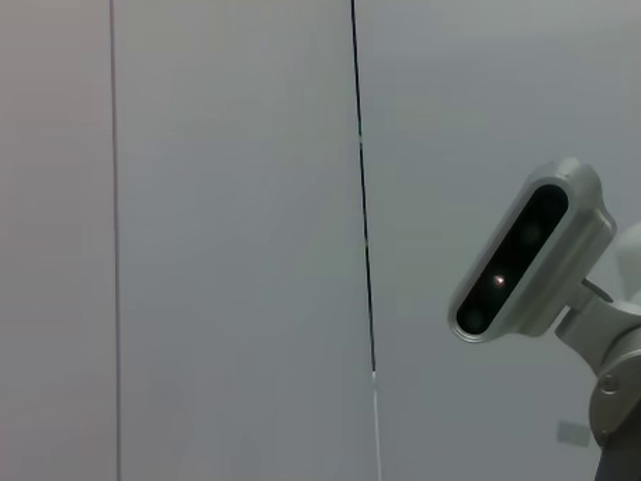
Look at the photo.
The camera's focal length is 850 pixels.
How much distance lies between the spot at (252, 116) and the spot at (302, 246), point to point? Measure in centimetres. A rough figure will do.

I'd say 13 cm.

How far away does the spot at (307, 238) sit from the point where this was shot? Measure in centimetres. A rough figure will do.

About 82 cm.

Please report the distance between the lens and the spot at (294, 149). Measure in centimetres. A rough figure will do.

The spot at (294, 149) sits about 82 cm away.

